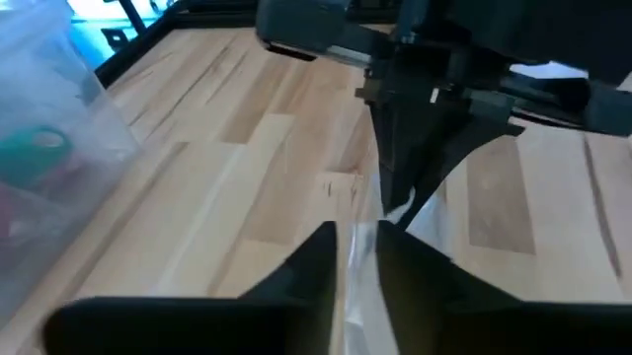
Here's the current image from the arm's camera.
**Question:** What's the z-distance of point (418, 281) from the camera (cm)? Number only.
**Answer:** 6.5

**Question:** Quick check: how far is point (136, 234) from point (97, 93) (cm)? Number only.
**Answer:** 14.9

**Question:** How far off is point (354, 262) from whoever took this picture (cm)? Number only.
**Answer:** 24.2

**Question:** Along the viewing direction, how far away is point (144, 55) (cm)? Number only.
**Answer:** 54.0

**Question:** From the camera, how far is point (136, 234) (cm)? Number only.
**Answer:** 28.9

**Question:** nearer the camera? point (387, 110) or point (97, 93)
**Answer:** point (387, 110)

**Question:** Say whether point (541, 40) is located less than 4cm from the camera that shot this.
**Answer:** No.

